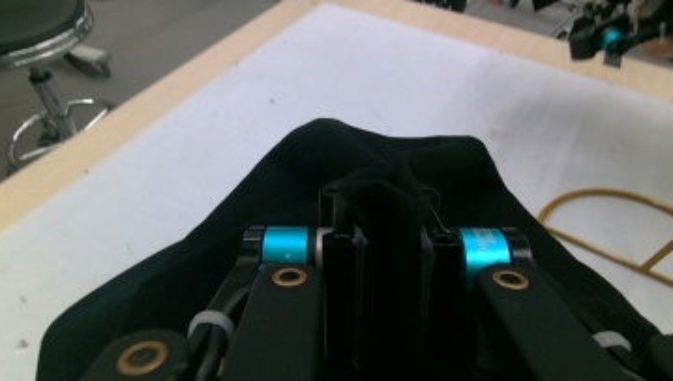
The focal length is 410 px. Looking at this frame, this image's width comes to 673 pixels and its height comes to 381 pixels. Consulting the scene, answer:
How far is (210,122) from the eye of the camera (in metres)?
0.39

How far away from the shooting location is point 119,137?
1.280 ft

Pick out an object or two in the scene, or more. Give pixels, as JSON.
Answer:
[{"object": "black cloth", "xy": [314, 171]}]

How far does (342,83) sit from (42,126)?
1227 millimetres

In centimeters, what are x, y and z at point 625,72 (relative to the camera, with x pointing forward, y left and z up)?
(49.0, -34.8, 14.3)

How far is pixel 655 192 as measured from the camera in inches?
13.82

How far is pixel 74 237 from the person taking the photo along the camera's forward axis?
299 millimetres

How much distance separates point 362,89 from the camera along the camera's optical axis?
1.438 feet

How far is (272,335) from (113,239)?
0.29 m

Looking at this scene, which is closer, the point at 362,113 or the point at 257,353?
the point at 257,353

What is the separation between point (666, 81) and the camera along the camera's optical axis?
48.9 cm

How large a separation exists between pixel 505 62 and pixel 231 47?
1.102ft

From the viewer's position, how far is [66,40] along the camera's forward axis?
852 millimetres

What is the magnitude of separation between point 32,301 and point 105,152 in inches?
6.08

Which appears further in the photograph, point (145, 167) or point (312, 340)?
point (145, 167)

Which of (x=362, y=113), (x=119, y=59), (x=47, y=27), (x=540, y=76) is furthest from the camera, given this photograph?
(x=119, y=59)

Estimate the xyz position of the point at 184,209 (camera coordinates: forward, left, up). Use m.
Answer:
(0.320, 0.120, -0.015)

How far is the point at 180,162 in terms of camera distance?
1.165 ft
